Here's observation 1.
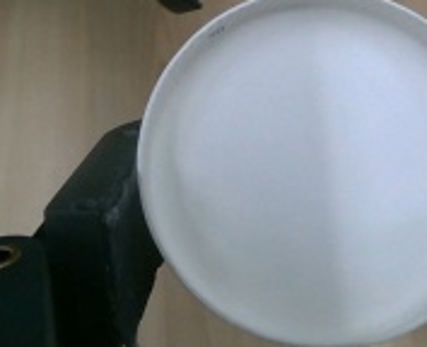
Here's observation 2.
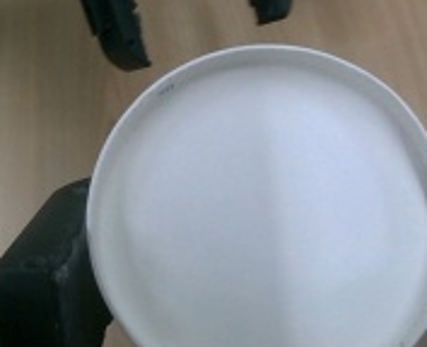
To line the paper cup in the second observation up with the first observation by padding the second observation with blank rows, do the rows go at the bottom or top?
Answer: Bottom
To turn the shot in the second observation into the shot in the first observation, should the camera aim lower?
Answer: Yes
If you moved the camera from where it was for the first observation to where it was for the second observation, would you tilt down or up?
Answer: Up
